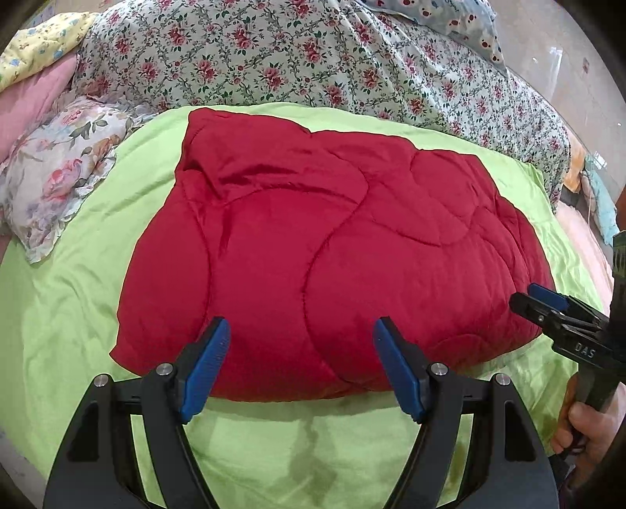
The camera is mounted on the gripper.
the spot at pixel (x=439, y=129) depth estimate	513 mm.
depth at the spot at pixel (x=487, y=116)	480 mm.
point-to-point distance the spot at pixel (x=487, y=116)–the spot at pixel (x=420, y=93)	292 mm.
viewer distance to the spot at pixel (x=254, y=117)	237 mm.
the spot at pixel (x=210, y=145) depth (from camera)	214 mm.
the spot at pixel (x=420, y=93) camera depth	432 mm.
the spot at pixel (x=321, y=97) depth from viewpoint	461 mm.
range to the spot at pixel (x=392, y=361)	85 mm.
